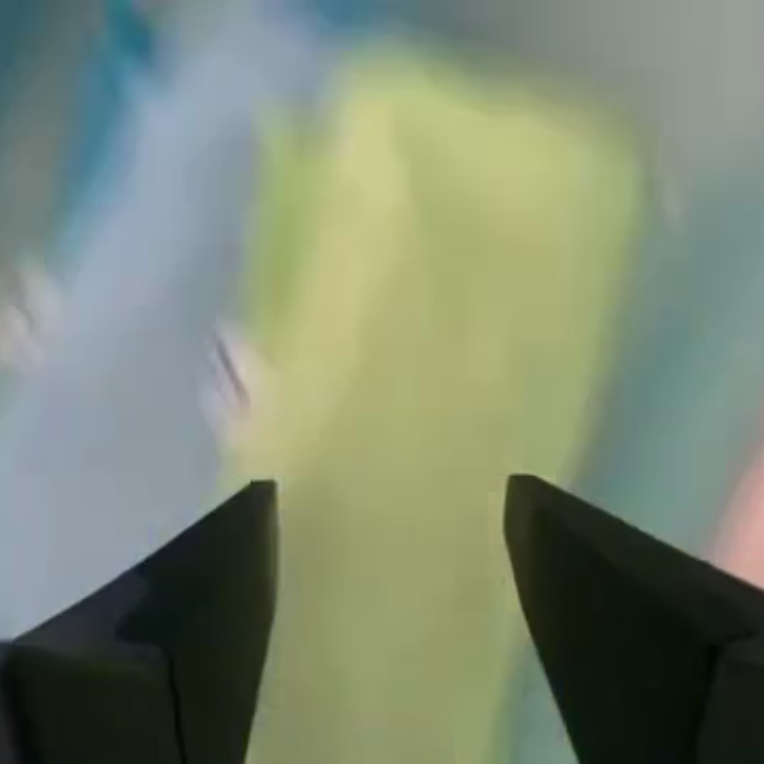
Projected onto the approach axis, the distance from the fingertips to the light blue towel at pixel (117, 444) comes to 7.6 centimetres.
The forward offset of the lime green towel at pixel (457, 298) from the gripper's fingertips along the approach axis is 7.8 centimetres.
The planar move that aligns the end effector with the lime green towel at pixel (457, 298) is 2.4 centimetres right and 1.7 centimetres up.
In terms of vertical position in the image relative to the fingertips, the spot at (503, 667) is further down.
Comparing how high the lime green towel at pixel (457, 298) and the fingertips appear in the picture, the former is higher.
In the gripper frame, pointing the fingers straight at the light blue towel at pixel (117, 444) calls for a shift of 6.7 centimetres left and 2.4 centimetres down.
